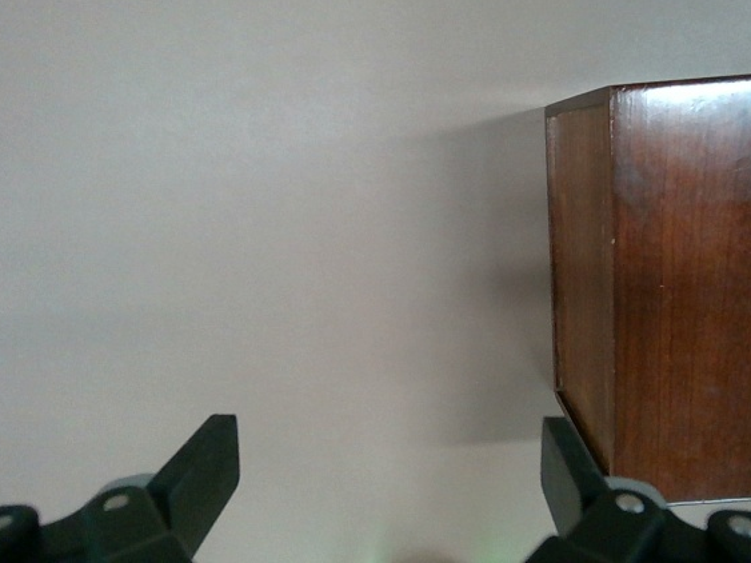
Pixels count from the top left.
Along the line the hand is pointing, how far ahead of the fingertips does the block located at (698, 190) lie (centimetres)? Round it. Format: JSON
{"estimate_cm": 23}
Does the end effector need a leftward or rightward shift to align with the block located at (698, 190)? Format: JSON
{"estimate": "right"}
